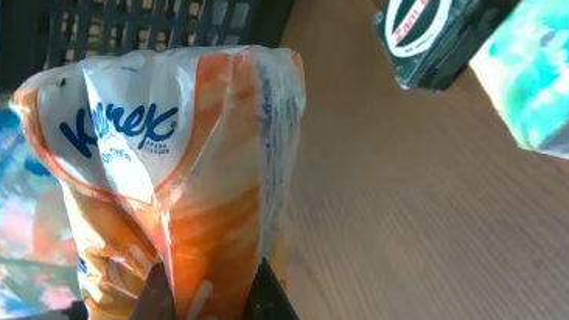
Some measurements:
Tell me how far into the scene the point at 549,64 sits, measured from the camera. Report lengths in meters. Format: JSON
Answer:
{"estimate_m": 0.194}
Tell me how far into the scene the point at 19,194 sits, measured from the camera. Report lengths in meters. Format: JSON
Answer:
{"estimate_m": 1.043}
Tell me how far into the scene the point at 237,154 sits, measured from the camera. Report lengths in meters. Format: JSON
Answer:
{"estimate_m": 0.080}
